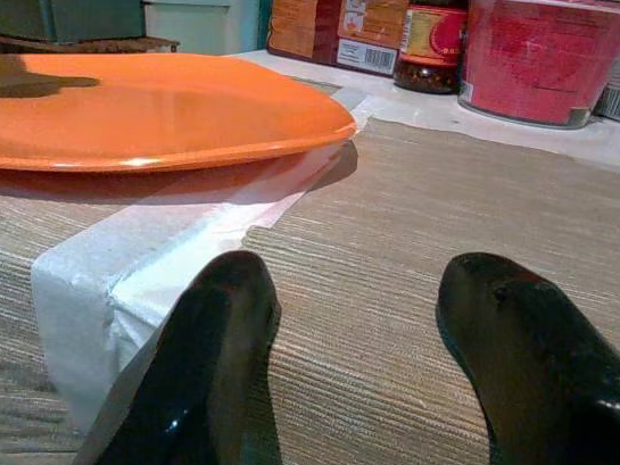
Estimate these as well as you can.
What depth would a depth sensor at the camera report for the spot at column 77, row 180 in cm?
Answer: 16
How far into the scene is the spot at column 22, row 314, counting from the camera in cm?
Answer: 12
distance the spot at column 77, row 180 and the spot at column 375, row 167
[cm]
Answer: 12
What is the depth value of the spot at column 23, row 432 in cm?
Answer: 14
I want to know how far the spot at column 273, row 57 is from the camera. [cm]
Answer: 52
